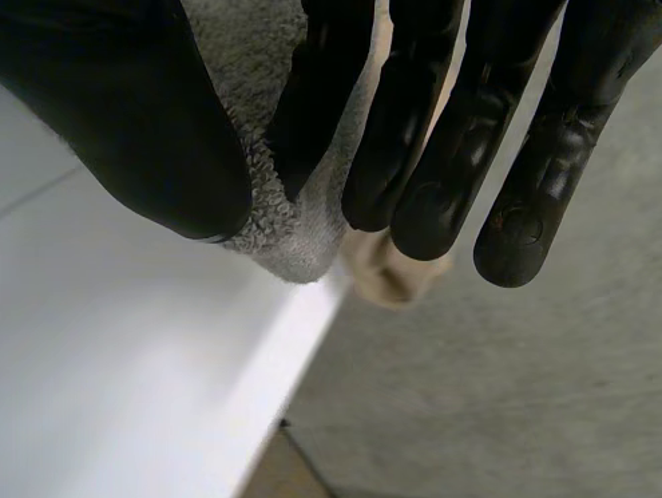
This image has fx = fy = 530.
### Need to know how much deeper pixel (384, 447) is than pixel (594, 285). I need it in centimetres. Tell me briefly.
Pixel (384, 447) is 38.8 cm farther back.

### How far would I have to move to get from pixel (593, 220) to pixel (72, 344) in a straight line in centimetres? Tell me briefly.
~64.1 cm

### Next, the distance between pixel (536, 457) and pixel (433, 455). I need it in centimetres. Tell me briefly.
That's roughly 20.5 cm.

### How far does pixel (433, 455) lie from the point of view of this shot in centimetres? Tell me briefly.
Approximately 104.6 cm.

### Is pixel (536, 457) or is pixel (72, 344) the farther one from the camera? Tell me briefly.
I think pixel (536, 457).

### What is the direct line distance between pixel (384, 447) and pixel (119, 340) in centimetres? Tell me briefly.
Around 100.6 cm.

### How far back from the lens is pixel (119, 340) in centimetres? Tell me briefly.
It's about 18.4 cm away.

